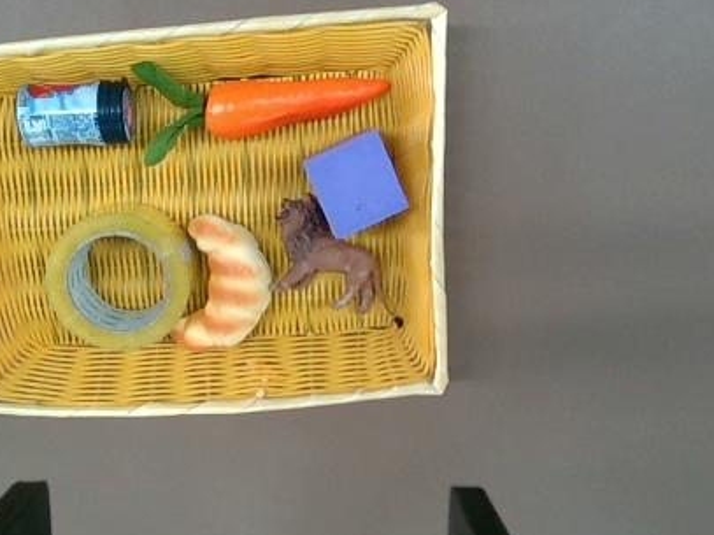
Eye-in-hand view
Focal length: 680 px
Which direction, left or right from the camera's perspective, does the tape travel if someone pushes it directly toward the toy carrot? right
Looking at the front of a transparency of this image, is the striped orange croissant toy on the right or left of the tape? right
Going by the picture, should the toy carrot be shifted left or right to make it more off-centre? left
If the striped orange croissant toy were pushed directly away from the centre of the photo, which way would it move in the image, right or left? left
When sorting by increasing size, is it an error if the yellow basket at (6, 199) comes earlier than the tape? yes
If this photo were printed on thin paper and viewed from the printed side, on which side would the yellow basket at (6, 199) be: left or right? left
